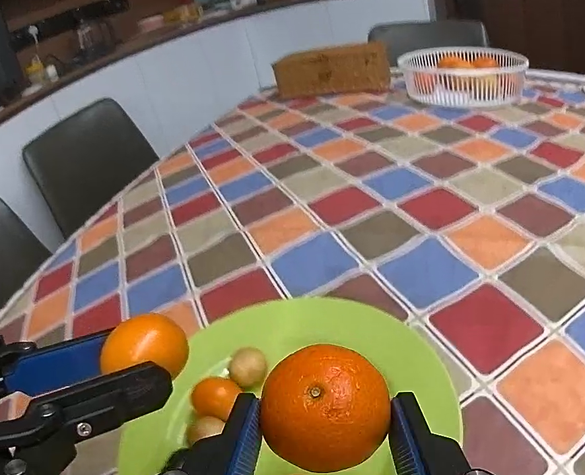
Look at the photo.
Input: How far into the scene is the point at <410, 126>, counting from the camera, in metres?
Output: 0.62
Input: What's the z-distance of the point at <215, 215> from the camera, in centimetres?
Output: 51
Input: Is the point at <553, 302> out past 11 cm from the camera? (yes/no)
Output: Yes.
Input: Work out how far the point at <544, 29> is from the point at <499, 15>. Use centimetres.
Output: 26
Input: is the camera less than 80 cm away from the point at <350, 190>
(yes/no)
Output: Yes.
